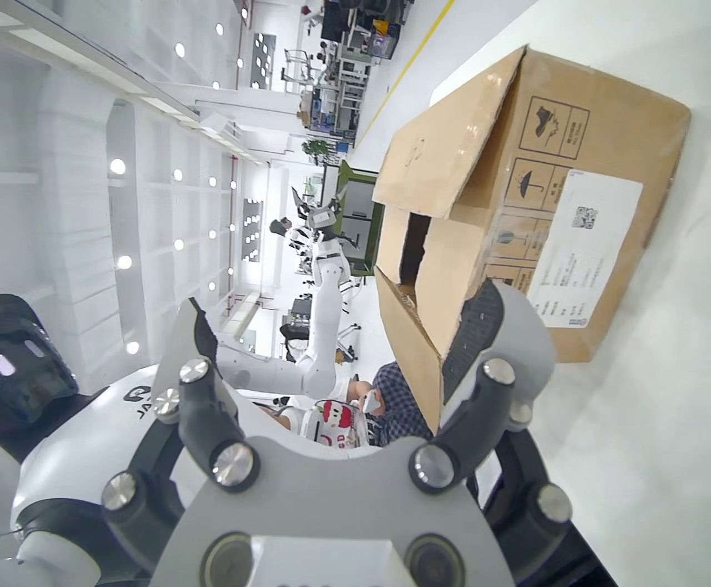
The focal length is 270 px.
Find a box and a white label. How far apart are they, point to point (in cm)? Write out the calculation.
Box: pixel (534, 180), depth ≈ 18.1 cm
White label: pixel (593, 217), depth ≈ 19.5 cm
Gap in the image plane ≈ 6.4 cm
Depth gap = 19.5 - 18.1 = 1.4 cm
Distance = √(gap in the image plane² + depth gap²) = √(6.4² + 1.4²) = 6.6 cm
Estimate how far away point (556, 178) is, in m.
0.18
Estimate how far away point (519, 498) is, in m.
0.06
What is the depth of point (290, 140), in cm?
634.8
